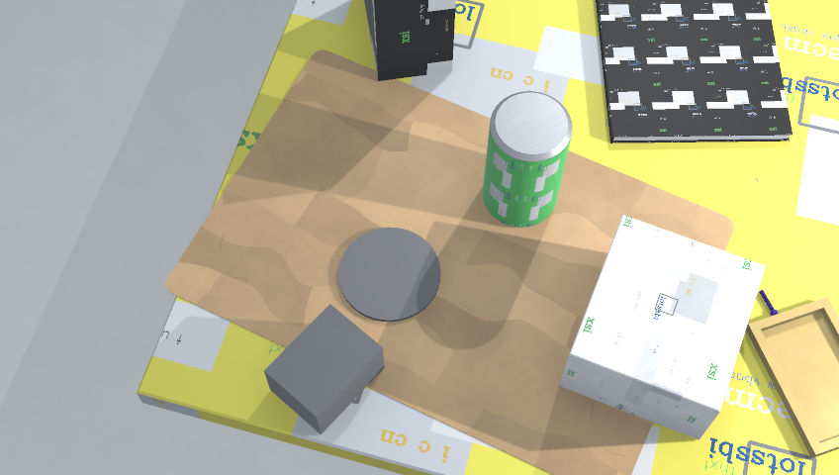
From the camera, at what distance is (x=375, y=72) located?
1.10 meters

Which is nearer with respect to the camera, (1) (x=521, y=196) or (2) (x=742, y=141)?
(1) (x=521, y=196)

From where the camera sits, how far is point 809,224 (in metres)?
1.03

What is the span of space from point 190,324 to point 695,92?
1.644 feet

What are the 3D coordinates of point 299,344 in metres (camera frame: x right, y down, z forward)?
(-0.095, 0.085, 0.923)

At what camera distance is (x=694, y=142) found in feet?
3.49

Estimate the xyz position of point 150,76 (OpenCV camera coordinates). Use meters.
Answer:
(-0.514, -0.308, 2.229)

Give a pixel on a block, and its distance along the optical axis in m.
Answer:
(325, 368), 0.915 m

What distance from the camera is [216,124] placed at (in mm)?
2182

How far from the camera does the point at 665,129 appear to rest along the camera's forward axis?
1.06 m

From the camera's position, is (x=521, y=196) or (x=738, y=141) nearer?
(x=521, y=196)

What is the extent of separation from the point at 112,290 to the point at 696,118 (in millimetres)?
1263

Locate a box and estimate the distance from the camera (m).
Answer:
[663, 328], 0.901 m

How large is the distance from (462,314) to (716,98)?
31.7cm

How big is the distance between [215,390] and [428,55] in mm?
358

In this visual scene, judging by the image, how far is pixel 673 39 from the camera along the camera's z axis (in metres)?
1.10

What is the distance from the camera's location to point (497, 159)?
94.0cm

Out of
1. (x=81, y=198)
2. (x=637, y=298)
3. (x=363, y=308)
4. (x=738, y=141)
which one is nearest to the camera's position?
(x=637, y=298)

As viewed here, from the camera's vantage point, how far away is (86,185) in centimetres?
212.2
